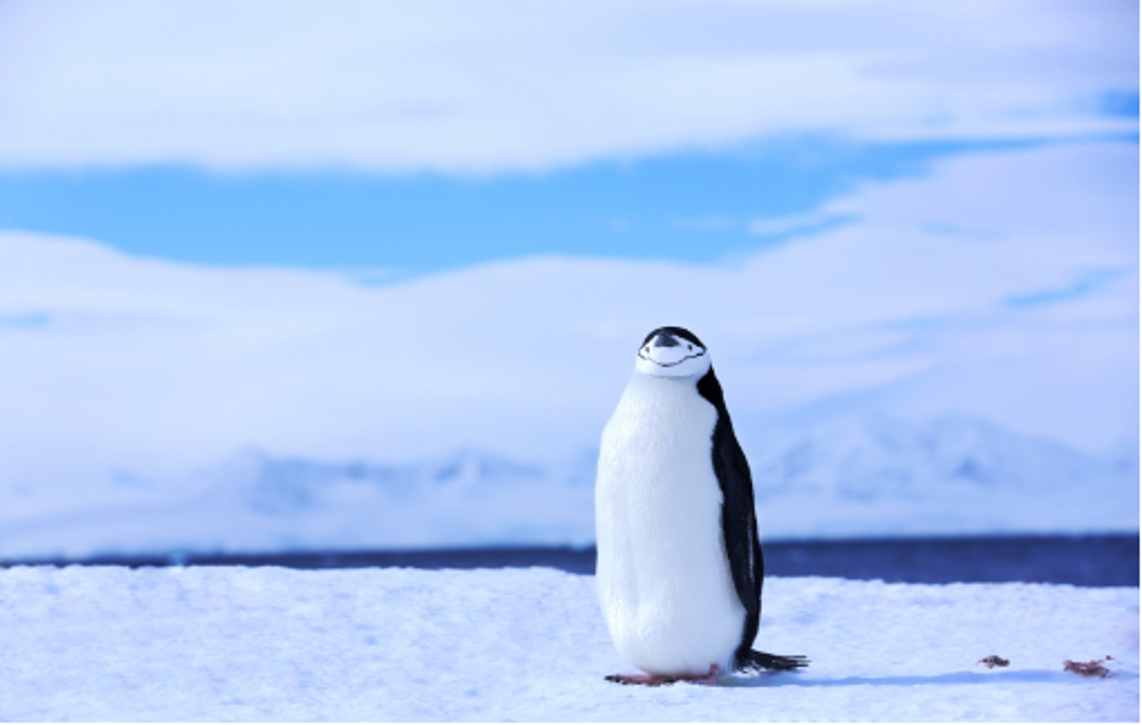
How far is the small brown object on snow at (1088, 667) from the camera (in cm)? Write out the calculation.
Endpoints: (1062, 664), (1113, 658)
Actual span ≈ 25.1 cm
Apparent span = √((1113 − 1062)² + (664 − 658)²) = 51 px
Focal length ≈ 1210 px
Depth = focal length × actual span ÷ apparent span = 1210 × 25.1 ÷ 51 = 595.5 cm
